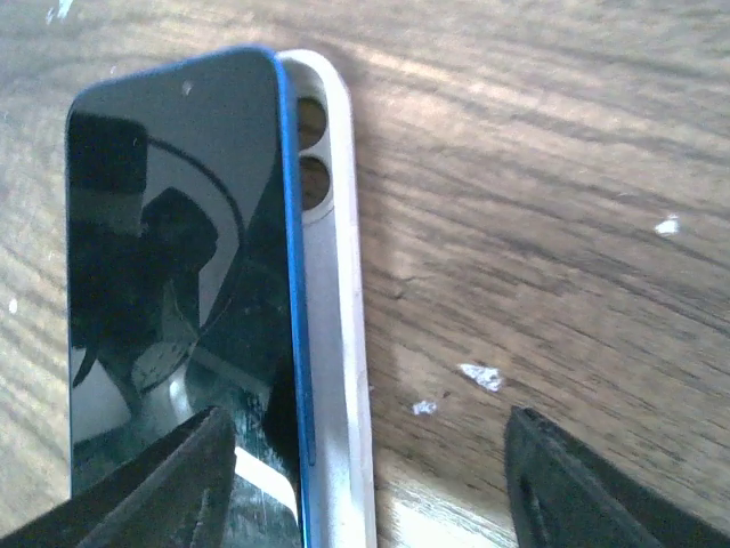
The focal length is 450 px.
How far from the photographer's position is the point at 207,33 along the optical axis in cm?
14.1

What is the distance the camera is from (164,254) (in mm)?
116

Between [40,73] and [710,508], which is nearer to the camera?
[710,508]

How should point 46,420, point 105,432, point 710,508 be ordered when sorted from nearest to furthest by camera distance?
point 710,508
point 105,432
point 46,420

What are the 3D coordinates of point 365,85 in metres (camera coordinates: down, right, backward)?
(-0.053, 0.001, -0.123)

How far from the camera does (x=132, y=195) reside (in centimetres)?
12.0

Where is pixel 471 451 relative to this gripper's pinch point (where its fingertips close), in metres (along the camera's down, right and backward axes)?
(0.009, 0.025, -0.013)

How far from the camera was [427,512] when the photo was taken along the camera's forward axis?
0.111 m

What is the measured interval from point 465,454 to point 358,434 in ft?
0.088

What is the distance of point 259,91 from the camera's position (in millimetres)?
110

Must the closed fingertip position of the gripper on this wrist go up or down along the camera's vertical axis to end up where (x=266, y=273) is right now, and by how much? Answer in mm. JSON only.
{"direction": "up", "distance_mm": 35}

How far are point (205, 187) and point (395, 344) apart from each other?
0.063 metres

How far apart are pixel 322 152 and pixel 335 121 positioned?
13 millimetres

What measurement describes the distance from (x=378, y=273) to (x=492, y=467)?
5.5 cm

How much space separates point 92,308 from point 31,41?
0.384 ft

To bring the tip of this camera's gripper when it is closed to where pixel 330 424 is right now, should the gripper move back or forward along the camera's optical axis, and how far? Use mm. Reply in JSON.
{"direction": "forward", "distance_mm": 22}

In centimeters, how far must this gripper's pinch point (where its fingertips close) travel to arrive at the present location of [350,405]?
1.6

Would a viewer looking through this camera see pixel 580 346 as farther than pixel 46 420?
No

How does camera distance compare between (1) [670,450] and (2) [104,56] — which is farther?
(2) [104,56]

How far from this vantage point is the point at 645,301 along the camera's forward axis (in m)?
0.099

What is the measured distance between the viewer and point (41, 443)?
152 mm

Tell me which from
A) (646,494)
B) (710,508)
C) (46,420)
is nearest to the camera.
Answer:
(646,494)

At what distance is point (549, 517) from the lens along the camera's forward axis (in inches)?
3.14

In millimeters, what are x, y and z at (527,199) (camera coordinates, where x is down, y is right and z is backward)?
(-18, 40, -108)

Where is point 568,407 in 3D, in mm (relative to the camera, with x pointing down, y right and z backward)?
(31, 48, -102)

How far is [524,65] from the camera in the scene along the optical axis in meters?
0.111
